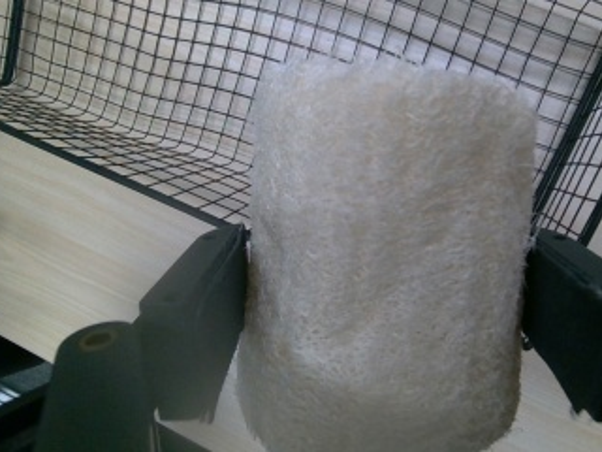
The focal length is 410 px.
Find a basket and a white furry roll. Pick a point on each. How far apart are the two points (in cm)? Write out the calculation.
Basket: at (111, 80), depth ≈ 27.4 cm
White furry roll: at (379, 356), depth ≈ 6.8 cm
Offset in the image plane ≈ 20.1 cm
Depth offset = 27.4 - 6.8 = 20.6 cm
Total distance = sqrt(offset in the image plane^2 + depth offset^2) = sqrt(20.1^2 + 20.6^2) = 28.8 cm
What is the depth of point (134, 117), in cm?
27.4
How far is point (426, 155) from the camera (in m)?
0.065
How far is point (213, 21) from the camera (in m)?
0.248
